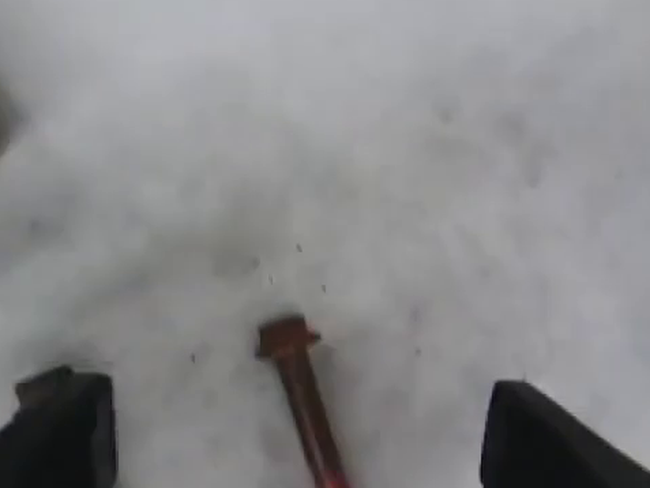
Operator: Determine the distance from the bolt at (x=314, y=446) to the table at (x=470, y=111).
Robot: approximately 5.1 inches
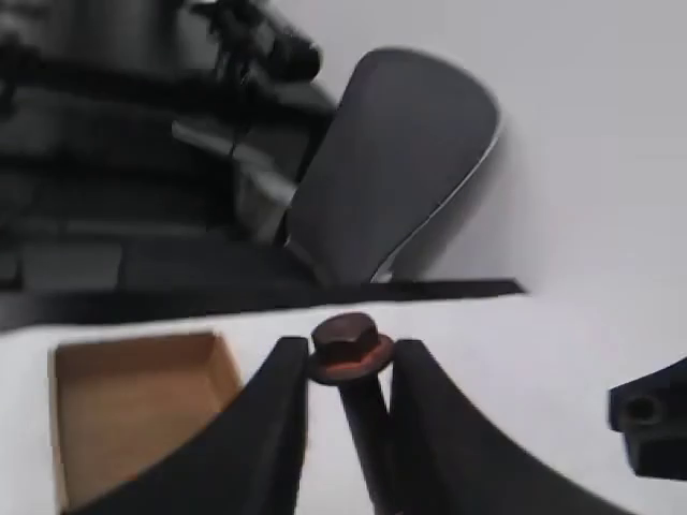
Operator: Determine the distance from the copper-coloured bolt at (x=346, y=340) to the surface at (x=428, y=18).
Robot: approximately 47.0 inches
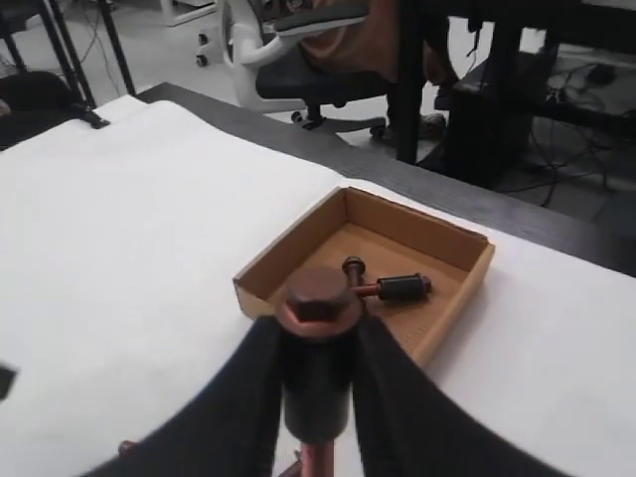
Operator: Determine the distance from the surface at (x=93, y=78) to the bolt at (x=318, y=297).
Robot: approximately 111.1 inches
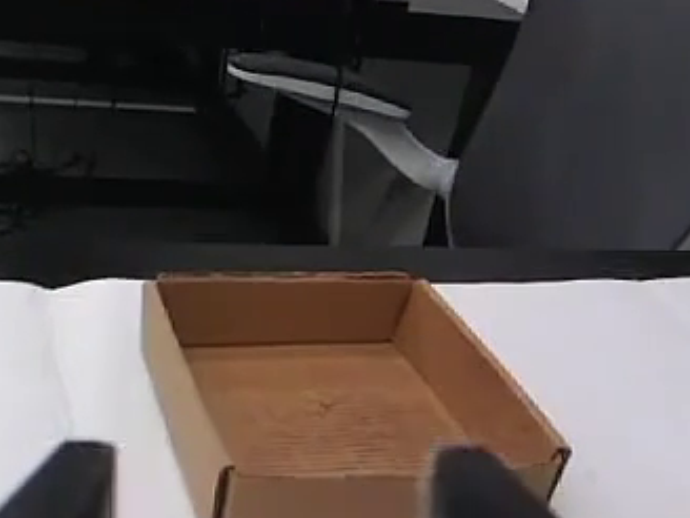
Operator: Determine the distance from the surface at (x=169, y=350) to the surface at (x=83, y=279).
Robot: approximately 5.6 inches
